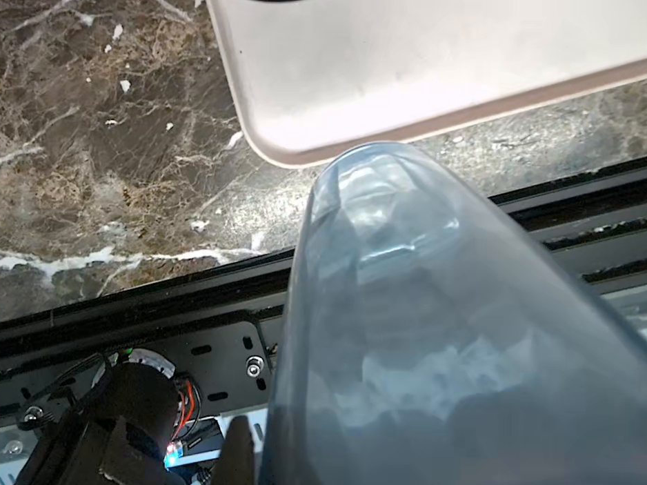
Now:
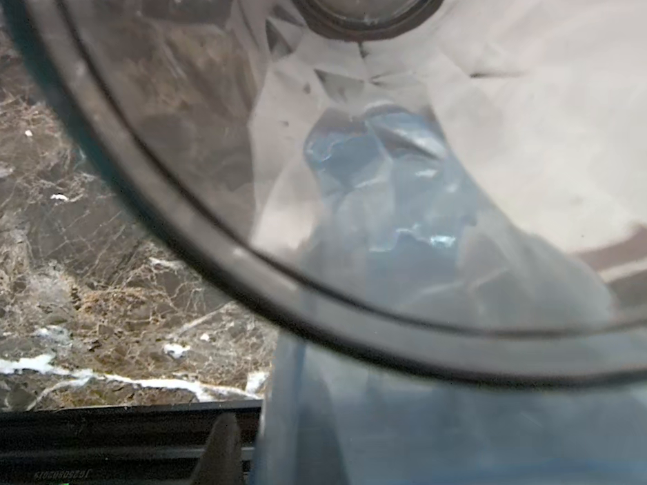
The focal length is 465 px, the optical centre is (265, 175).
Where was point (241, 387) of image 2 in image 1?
[248, 247]
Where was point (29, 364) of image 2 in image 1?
[96, 257]
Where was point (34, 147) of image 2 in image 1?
[92, 89]
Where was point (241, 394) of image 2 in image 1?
[249, 253]
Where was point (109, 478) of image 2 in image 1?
[161, 339]
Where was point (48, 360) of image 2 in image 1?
[110, 251]
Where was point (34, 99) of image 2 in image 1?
[90, 56]
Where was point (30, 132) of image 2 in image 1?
[89, 79]
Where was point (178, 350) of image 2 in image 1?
[201, 225]
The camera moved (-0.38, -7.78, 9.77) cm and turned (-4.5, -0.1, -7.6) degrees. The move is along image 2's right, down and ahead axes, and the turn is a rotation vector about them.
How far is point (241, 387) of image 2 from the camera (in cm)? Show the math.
Match in image 1: (248, 247)
Lens distortion: small, but non-square pixels can throw off triangulation
Estimated depth ≈ 22.9 cm
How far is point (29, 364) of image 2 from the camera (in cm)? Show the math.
Match in image 1: (96, 257)
Lens distortion: small, but non-square pixels can throw off triangulation
Estimated depth ≈ 23.7 cm
